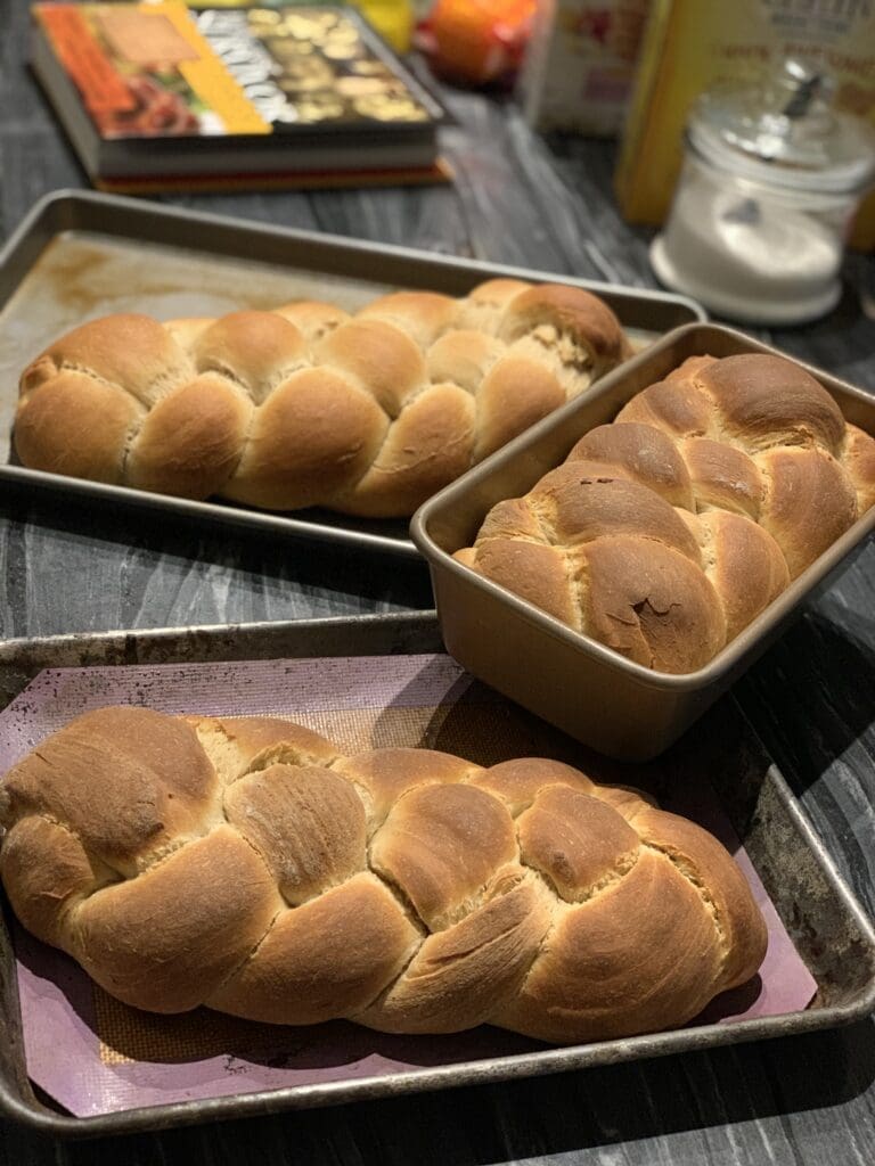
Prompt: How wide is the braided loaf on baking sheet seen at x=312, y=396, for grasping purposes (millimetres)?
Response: Around 103 millimetres across.

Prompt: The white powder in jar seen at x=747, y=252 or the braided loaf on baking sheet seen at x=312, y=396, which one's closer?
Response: Closer: the braided loaf on baking sheet

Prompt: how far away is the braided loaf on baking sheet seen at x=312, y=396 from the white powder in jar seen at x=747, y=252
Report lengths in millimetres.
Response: My estimate is 357 millimetres.

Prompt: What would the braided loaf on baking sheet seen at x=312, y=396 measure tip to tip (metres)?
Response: Maybe 0.310 metres.

